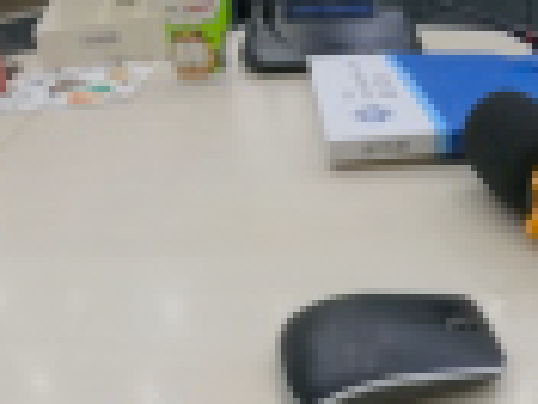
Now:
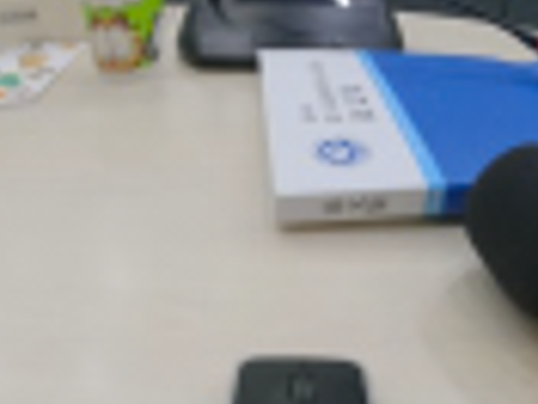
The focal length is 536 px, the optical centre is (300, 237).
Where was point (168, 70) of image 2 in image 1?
[234, 76]
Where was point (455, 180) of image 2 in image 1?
[456, 126]
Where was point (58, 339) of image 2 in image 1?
[174, 237]
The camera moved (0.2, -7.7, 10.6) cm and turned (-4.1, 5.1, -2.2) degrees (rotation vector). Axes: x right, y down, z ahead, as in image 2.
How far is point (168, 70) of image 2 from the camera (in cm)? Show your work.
In image 1: (234, 76)
Lens distortion: too large to triangulate
Estimated depth ~ 46.0 cm
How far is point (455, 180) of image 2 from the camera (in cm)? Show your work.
In image 1: (456, 126)
Lens distortion: too large to triangulate
Estimated depth ~ 29.6 cm
